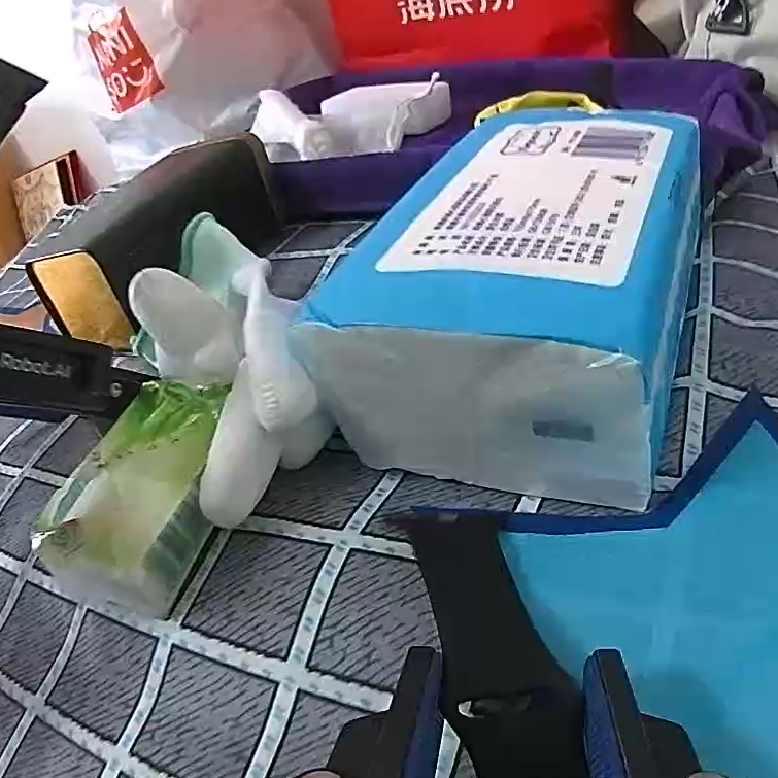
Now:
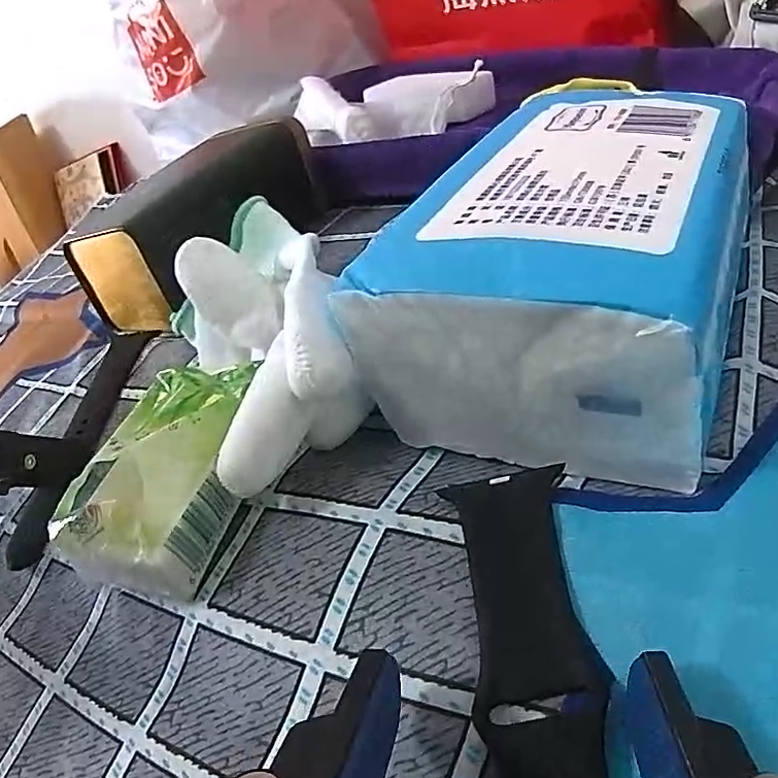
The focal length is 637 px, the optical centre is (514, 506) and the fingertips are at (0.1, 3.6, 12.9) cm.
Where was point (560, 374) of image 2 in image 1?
[515, 402]
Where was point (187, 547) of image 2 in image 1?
[163, 565]
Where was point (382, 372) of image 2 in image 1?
[344, 398]
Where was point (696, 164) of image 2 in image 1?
[647, 190]
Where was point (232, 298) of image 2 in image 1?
[191, 329]
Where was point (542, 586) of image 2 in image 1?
[502, 601]
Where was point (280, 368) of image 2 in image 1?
[247, 401]
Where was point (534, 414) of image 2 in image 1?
[491, 438]
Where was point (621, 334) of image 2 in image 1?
[573, 366]
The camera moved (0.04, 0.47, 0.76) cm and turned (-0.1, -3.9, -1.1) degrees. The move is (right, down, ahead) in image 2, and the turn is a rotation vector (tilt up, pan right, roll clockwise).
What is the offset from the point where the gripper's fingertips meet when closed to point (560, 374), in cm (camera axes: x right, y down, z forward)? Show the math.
In image 1: (515, 402)
Lens distortion: small
Without the rotation = (515, 402) rotated by (0.1, 3.9, 1.1) degrees = (560, 401)
Disparity in y = 401 - 374 = 27 px
Pixels from centre = 401 - 506 = -105 px
Depth = (focal length · move down - pixels from centre · move ahead) / disparity = (637 · 0.47 - (-105) · 0.76) / 27 = (299.39 - (-79.8)) / 27 = 379.19 / 27 = 14.0 cm
Right of the camera = (x - centre x) · depth / focal length = (560 - 514) · 14.0 / 637 = 1.0 cm
Down from the camera = (y - centre y) · depth / focal length = (374 - 506) · 14.0 / 637 = -2.9 cm
From the fingertips = (right, down, depth) - fingertips = (1.0, -2.9, 14.0) - (0.1, 3.6, 12.9) = (0.9, -6.5, 1.1) cm
Would closing now pinch that exact spot? no
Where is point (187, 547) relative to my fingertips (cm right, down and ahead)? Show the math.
In image 1: (163, 565)
Lens distortion: too large to triangulate
Depth ≈ 15.3 cm
Right of the camera ≈ -8.7 cm
Down from the camera ≈ 1.1 cm
From the fingertips = (right, down, depth) - fingertips = (-8.7, 1.1, 15.3) - (0.1, 3.6, 12.9) = (-8.8, -2.5, 2.4) cm
Would closing now pinch that exact spot? no
